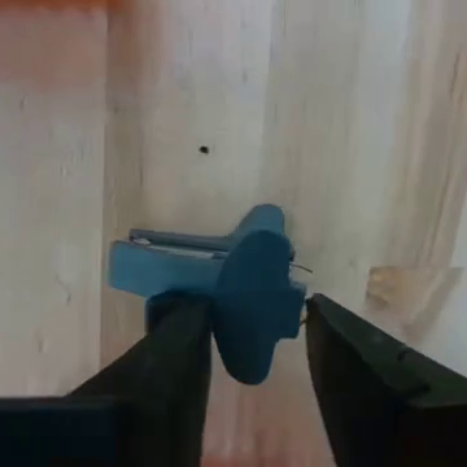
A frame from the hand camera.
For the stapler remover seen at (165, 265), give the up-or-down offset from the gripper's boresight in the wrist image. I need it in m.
0.014 up
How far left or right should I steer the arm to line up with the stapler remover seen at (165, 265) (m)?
0.024 left
